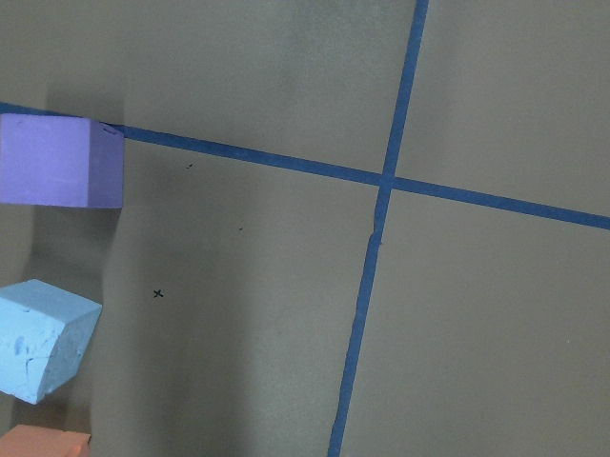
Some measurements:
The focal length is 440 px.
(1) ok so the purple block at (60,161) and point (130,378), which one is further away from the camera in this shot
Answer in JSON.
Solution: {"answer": "point (130,378)"}
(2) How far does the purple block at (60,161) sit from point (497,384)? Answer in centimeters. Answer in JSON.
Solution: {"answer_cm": 38.2}
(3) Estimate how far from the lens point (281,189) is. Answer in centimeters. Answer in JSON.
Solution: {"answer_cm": 36.3}
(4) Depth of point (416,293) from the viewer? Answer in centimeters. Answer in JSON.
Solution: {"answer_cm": 37.1}
